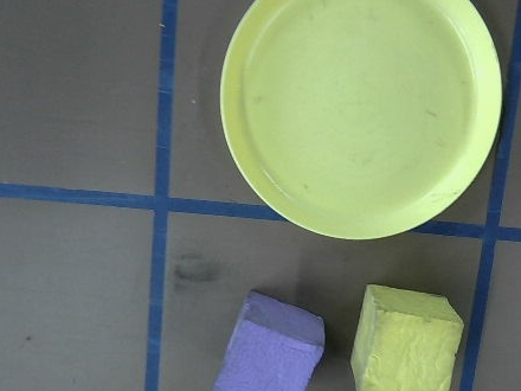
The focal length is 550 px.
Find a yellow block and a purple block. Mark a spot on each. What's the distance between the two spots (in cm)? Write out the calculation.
Yellow block: pixel (406, 346), depth ≈ 35.1 cm
Purple block: pixel (269, 356), depth ≈ 34.7 cm
Gap across the image ≈ 8.8 cm
Depth gap = 35.1 − 34.7 = 0.4 cm
Distance = √(gap across the image² + depth gap²) = √(8.8² + 0.4²) = 8.8 cm
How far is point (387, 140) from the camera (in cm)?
38.2
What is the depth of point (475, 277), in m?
0.404
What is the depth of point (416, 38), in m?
0.369
